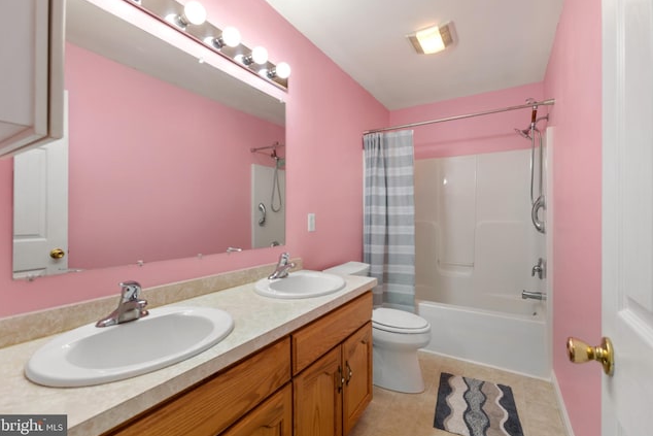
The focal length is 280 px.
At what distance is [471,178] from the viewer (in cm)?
287

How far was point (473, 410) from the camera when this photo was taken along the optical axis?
5.45 ft

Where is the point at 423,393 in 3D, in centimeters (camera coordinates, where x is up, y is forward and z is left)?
(-114, 184, -63)

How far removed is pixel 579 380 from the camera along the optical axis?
131 centimetres

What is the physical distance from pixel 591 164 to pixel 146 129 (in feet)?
5.79

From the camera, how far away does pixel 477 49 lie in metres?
2.05

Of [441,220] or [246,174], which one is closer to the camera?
[246,174]

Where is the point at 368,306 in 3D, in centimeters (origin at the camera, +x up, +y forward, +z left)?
(-47, 150, -22)

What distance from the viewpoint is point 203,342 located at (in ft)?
2.41

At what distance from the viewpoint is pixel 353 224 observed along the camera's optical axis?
8.28 ft

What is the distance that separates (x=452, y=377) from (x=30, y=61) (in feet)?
8.13

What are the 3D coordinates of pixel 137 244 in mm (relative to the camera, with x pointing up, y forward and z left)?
(-102, 1074, 719)

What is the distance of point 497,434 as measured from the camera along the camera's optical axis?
4.90 ft

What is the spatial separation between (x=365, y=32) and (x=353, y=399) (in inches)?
84.7

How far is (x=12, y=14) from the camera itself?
1.19 feet

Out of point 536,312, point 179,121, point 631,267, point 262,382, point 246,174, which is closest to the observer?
point 631,267

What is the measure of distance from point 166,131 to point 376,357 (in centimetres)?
180

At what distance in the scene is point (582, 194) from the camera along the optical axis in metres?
1.25

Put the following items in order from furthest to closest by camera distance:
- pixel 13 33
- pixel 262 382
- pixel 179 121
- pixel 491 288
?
pixel 491 288 → pixel 179 121 → pixel 262 382 → pixel 13 33

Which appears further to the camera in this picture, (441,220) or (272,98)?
(441,220)

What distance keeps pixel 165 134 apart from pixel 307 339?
3.27ft

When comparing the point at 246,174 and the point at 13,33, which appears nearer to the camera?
the point at 13,33

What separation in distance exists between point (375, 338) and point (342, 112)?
1727 mm
